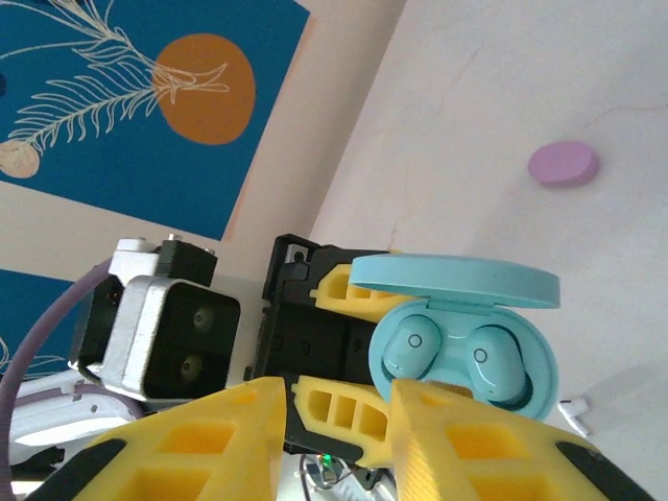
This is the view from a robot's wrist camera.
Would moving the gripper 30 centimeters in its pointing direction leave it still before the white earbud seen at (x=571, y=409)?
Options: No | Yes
No
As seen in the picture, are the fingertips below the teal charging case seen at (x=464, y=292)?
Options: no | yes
yes
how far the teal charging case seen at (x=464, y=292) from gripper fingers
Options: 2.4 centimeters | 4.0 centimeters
4.0 centimeters
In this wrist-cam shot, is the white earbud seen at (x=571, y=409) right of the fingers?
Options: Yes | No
Yes
